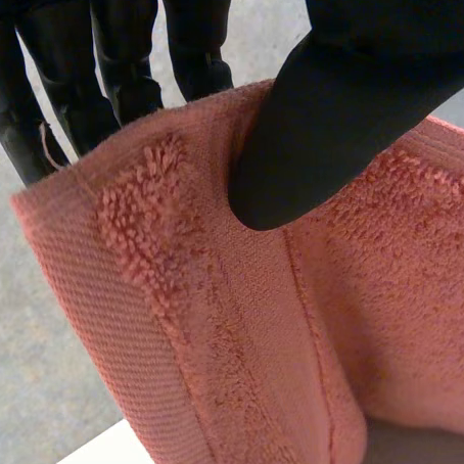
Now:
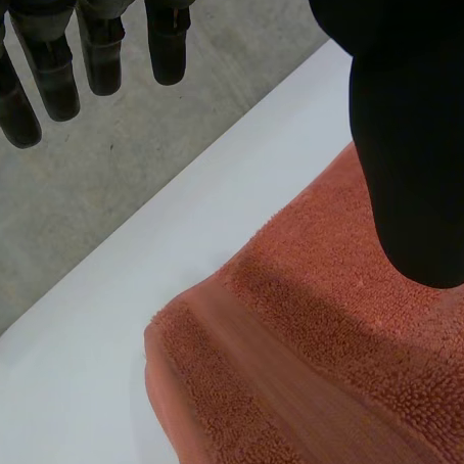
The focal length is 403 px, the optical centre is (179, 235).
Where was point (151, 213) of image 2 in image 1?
[124, 439]
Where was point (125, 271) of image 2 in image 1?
out of view
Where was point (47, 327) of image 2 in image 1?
out of view
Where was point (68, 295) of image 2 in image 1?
out of view
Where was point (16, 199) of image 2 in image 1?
out of view
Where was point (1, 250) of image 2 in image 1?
out of view
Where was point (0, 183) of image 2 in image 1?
out of view
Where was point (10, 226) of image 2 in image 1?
out of view
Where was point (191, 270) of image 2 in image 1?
out of view
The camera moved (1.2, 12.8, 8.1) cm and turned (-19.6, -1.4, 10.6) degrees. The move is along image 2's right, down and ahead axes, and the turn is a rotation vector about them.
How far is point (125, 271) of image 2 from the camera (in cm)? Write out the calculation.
Same point in image 1: out of view, so can't triangulate
Estimated depth ~ 47.4 cm
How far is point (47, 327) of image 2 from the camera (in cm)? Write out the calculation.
Same point in image 1: out of view, so can't triangulate
Estimated depth ~ 50.7 cm
